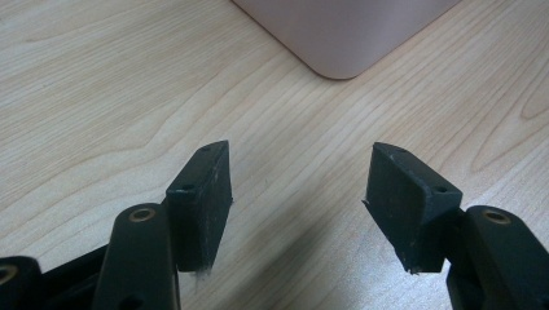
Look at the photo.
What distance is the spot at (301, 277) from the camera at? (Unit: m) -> It's 0.121 m away.
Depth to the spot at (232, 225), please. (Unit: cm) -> 12.9 cm or so.
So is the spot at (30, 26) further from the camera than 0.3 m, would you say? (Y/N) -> N.
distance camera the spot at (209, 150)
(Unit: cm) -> Close to 9.5 cm.
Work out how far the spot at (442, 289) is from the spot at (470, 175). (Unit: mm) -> 60 mm or so.
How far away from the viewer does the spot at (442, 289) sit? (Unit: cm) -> Its depth is about 12.0 cm.
